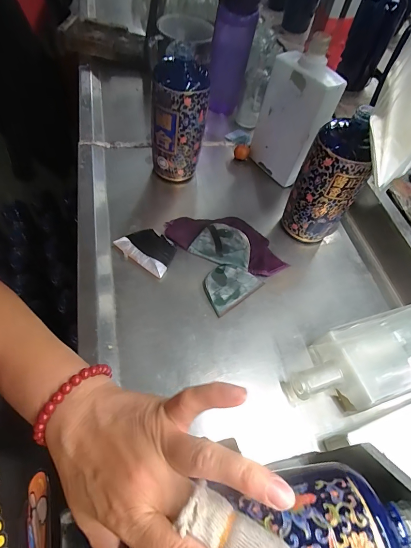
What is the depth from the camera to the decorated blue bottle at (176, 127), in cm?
49.4
